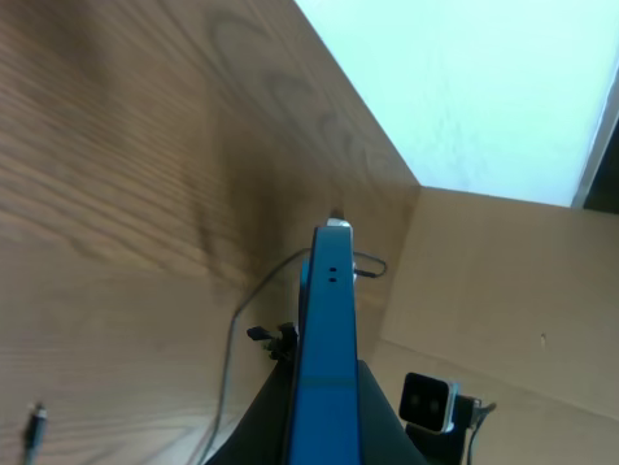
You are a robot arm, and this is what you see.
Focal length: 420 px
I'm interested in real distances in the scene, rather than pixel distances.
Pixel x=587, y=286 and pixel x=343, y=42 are 0.714 meters apart.
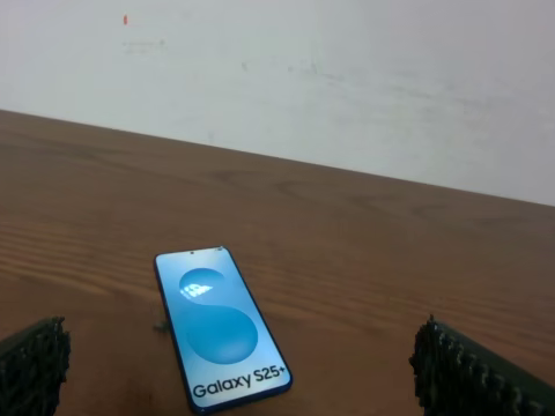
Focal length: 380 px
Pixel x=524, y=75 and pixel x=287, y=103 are 0.346 meters apart.
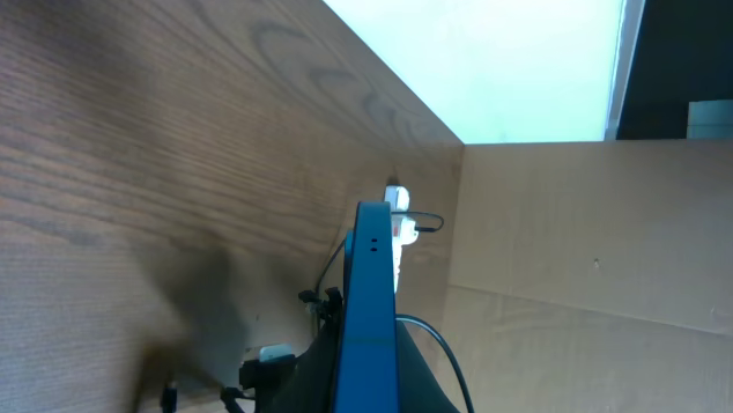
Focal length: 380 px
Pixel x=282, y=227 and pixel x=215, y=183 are 0.117 meters apart.
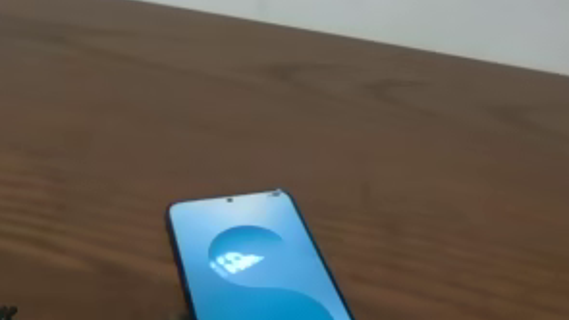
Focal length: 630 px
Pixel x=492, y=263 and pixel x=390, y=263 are 0.064 meters apart.
